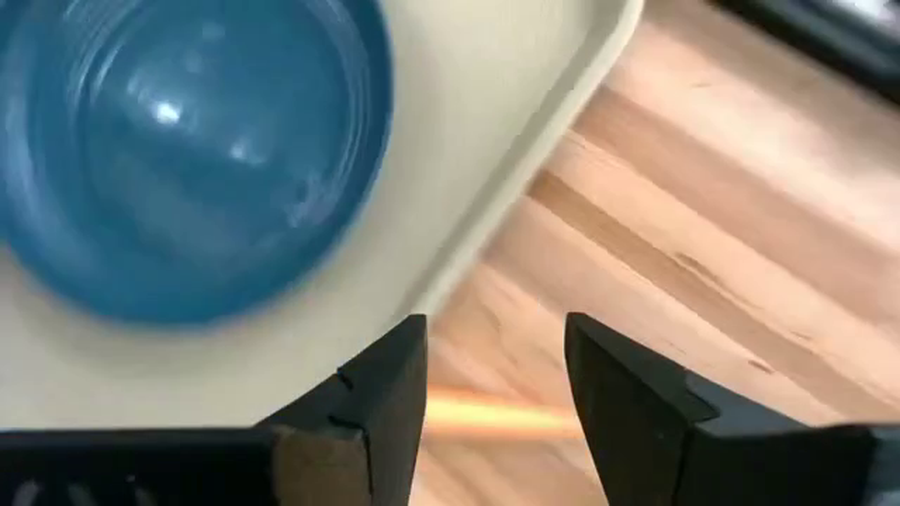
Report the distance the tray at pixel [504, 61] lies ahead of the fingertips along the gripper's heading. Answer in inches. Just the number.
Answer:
7.3
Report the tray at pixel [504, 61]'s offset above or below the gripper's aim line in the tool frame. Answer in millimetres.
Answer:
67 up
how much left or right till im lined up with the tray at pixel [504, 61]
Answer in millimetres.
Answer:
16 right
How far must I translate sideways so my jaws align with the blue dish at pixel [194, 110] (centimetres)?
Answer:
17.3 left
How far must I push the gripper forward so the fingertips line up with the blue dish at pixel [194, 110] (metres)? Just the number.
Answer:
0.197
